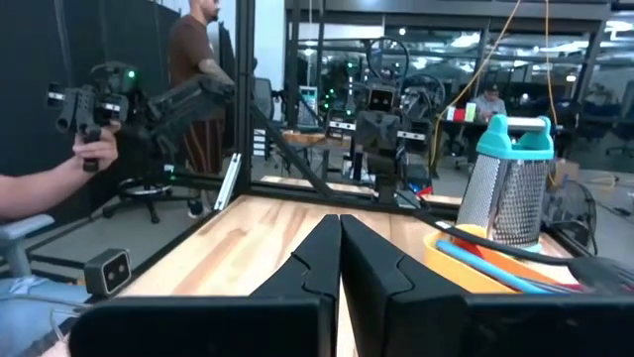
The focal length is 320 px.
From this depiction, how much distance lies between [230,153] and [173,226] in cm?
185.6

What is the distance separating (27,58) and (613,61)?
18.413 feet

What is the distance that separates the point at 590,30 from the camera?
3803 millimetres

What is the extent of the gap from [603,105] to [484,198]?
4.75 meters

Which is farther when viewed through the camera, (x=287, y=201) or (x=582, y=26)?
(x=582, y=26)

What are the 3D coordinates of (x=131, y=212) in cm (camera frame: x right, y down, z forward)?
(-148.2, 29.5, 259.4)

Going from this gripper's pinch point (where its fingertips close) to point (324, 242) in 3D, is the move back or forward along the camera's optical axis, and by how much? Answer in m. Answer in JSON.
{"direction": "back", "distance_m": 0.026}

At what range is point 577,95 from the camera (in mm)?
3955

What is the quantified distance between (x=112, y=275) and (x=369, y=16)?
4369mm

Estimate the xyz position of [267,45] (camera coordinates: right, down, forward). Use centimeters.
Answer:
(-53.3, -147.7, 364.7)

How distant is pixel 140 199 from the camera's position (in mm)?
2652

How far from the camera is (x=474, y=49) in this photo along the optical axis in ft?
13.18

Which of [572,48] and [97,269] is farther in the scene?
[572,48]

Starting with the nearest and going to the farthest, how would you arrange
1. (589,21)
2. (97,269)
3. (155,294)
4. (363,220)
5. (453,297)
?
(453,297)
(97,269)
(155,294)
(363,220)
(589,21)

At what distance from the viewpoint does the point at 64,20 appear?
2.04 meters

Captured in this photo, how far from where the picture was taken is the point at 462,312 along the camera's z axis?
3.5 centimetres

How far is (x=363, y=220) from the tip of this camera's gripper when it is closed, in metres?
0.62

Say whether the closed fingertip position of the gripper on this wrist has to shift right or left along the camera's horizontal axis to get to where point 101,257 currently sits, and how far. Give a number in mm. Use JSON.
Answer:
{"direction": "left", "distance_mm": 287}

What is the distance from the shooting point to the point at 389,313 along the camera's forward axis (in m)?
0.06

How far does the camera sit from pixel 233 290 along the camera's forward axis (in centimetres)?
45.5

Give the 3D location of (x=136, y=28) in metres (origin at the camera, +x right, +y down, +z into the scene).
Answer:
(-1.459, -1.204, 2.616)

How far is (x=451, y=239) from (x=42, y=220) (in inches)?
35.25

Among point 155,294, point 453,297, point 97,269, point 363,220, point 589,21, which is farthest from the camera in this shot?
point 589,21

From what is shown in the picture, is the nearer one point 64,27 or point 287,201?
point 287,201

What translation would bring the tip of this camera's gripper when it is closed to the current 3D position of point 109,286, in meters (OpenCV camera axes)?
(-0.274, 0.122, 0.302)

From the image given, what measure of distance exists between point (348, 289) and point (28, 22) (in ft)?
8.46

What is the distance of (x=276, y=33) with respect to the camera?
3600mm
